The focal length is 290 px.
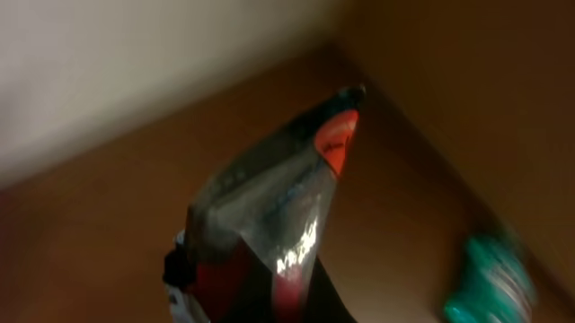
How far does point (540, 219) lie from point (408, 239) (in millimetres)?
225

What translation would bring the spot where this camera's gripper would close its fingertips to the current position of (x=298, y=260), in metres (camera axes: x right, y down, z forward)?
(0.004, -0.011, -0.025)

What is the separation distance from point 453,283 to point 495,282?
51 mm

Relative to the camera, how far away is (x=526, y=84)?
14.80 inches

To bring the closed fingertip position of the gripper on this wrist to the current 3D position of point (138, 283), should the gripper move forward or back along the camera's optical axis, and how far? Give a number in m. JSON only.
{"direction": "forward", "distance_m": 0.187}

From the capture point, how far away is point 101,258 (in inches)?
11.11

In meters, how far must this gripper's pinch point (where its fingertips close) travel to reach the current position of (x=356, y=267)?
0.29

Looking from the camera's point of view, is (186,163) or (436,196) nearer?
(186,163)

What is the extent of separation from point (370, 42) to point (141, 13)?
364mm

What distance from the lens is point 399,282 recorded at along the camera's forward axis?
36.6 cm

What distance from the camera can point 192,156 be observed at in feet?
1.18

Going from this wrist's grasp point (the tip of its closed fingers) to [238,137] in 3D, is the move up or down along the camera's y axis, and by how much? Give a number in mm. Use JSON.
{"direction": "up", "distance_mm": 65}

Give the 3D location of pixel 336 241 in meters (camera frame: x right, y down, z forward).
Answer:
(0.064, 0.102, 0.364)

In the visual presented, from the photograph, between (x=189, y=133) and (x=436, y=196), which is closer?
(x=189, y=133)

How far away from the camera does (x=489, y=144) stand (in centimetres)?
44.3

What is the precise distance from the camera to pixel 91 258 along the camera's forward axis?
280mm

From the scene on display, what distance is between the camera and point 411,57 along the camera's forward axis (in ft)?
1.52

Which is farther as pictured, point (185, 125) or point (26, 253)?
point (185, 125)

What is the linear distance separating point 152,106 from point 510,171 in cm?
52.5

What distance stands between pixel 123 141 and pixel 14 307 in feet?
0.59

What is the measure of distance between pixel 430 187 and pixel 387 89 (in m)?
0.18

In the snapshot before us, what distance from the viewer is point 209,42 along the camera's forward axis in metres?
0.39

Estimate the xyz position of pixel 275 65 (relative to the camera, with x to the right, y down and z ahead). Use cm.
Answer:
(-1.5, -15.4, 47.0)

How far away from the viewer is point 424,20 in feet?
1.40

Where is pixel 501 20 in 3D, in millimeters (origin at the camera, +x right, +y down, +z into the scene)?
(273, -177, 363)

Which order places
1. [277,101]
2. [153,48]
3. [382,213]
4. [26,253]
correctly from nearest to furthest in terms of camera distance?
[26,253], [153,48], [382,213], [277,101]

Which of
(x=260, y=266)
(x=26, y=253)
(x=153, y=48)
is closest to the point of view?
(x=260, y=266)
